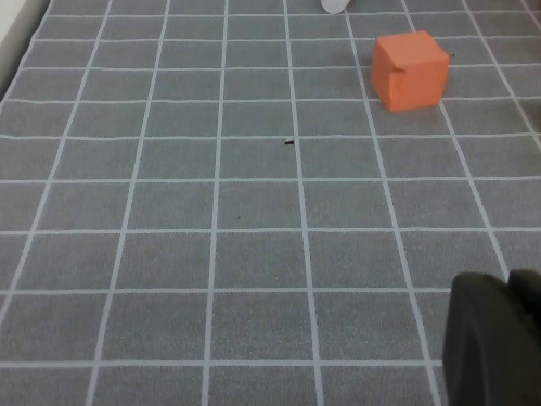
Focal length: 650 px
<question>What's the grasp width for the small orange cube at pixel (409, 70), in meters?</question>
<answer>0.052</answer>
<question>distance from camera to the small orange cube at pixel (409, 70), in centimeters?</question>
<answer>41.8</answer>
